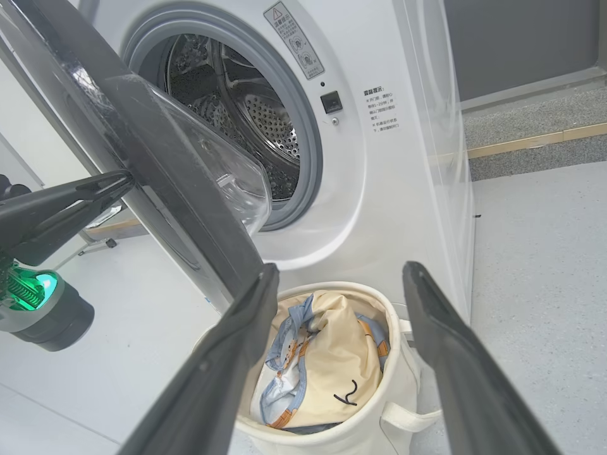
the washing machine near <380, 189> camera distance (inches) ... 16.0
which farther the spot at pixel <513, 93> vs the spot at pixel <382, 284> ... spot at pixel <513, 93>
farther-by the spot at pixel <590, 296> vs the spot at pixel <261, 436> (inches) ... 6.5
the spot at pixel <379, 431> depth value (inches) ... 13.9
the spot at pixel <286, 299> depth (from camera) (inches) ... 22.6
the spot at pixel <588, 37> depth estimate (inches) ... 35.6
